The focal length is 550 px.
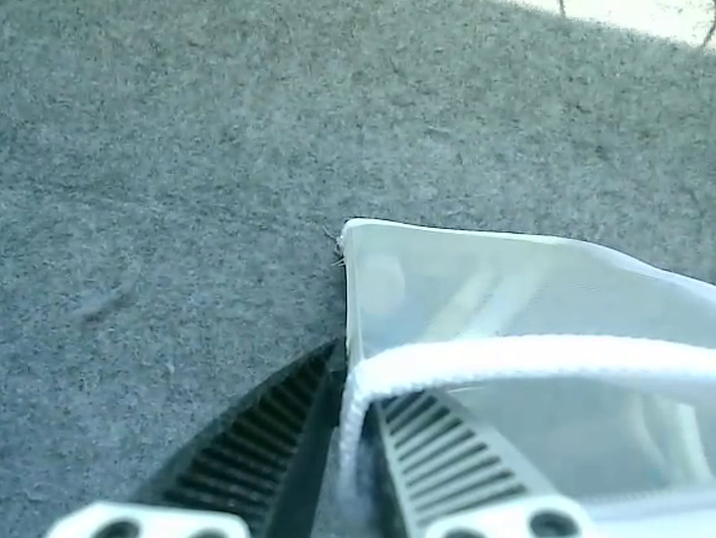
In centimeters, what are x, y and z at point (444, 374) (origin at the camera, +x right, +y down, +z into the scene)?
(1.7, 2.1, 11.1)

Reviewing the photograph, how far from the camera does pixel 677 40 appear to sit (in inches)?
12.65

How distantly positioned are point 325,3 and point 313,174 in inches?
3.87

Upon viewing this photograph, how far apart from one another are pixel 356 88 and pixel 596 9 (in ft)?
0.484

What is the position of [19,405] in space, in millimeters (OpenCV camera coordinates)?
(-170, 68, 281)

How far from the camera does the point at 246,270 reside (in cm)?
29.4

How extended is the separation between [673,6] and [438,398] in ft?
1.064

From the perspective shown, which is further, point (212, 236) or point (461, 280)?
point (212, 236)

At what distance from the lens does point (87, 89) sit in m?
0.301

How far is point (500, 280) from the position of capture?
0.904 ft

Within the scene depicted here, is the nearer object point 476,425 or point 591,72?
point 476,425

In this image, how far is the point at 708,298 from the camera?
0.987ft

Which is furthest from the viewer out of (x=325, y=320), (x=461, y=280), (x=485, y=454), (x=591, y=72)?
(x=591, y=72)

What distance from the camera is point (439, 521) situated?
0.078 m

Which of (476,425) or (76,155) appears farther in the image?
(76,155)

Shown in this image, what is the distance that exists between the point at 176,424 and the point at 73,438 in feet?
0.167

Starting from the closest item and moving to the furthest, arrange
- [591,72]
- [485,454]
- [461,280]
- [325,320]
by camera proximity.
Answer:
[485,454], [461,280], [325,320], [591,72]

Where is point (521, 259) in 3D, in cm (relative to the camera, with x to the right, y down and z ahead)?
(8.5, -0.5, 28.9)

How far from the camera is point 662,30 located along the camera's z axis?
1.055 ft

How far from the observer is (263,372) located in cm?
28.8

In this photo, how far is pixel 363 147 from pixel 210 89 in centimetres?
8.8

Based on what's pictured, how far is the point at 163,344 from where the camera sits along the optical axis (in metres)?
0.287
